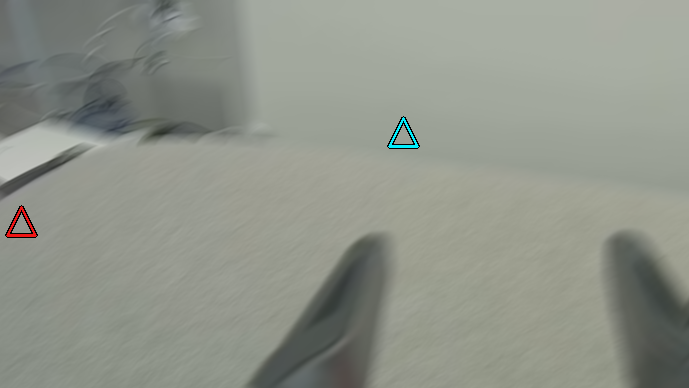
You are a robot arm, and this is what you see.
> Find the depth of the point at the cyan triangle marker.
0.723 metres
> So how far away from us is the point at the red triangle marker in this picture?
0.417 metres
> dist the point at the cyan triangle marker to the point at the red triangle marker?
0.430 metres
